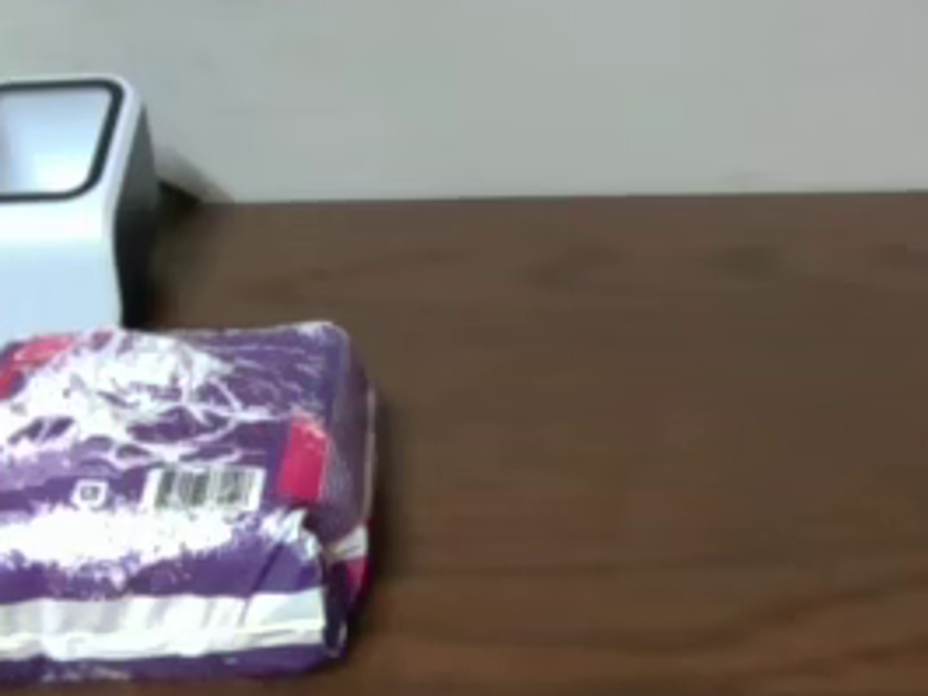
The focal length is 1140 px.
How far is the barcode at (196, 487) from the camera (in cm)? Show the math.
Actual span: about 3.1 cm
Edges: (148, 487), (260, 487)
Span in pixels = 260 - 148 = 112 px
Depth = focal length * actual span / span in pixels = 1140 * 3.1 / 112 = 31.6 cm
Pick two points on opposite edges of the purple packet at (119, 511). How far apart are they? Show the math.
Actual span: about 10.6 cm
Edges: (113, 330), (125, 676)
Span in pixels = sqrt((125 - 113)^2 + (676 - 330)^2) = 346 px
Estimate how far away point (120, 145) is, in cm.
49.8
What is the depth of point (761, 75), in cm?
57.3
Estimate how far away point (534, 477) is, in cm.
40.3
